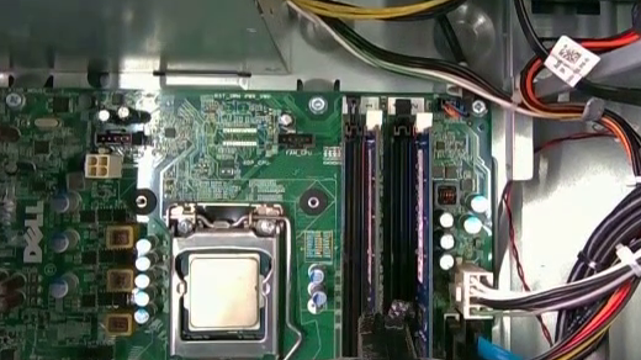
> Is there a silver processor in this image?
yes
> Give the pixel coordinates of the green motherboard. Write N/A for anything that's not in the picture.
245,151
